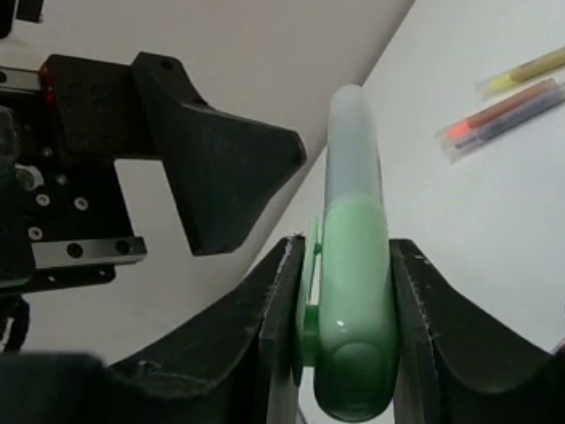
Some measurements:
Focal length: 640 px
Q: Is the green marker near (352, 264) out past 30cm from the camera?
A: No
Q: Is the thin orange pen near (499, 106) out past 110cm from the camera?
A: No
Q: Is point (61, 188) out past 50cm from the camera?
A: No
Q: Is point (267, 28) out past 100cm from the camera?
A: No
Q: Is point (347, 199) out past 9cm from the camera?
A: Yes
